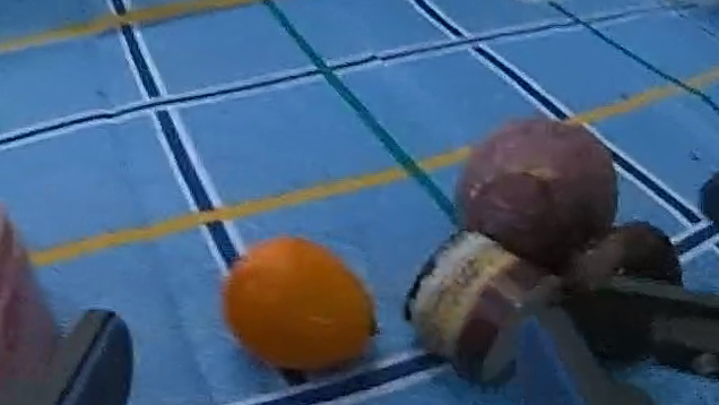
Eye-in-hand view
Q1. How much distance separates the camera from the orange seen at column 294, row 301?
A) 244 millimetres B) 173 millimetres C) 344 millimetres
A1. B

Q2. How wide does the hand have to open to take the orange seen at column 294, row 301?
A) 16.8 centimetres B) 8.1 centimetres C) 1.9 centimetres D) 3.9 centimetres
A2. D

